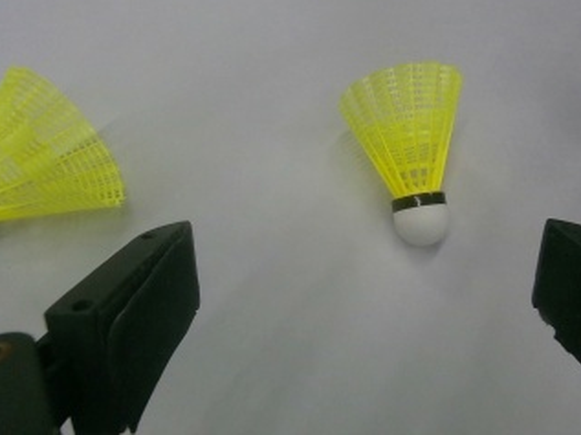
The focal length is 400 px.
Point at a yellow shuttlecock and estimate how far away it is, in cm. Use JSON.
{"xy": [30, 164], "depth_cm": 14.7}
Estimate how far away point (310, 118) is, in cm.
23.4
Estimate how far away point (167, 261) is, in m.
0.081
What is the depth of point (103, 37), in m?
0.241
